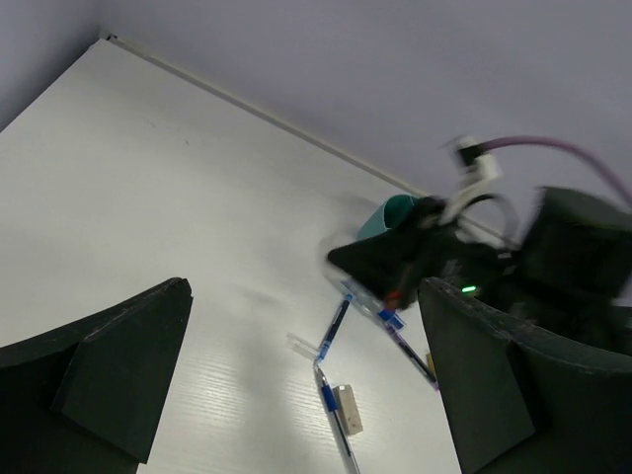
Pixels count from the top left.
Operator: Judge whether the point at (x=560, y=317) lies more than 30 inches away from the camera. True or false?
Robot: False.
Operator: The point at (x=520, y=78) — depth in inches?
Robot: 24.3
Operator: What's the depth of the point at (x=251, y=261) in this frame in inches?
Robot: 19.8
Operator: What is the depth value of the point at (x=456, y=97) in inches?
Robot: 25.7
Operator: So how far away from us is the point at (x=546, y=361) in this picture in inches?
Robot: 2.7
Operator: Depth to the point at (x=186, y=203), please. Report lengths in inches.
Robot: 19.8
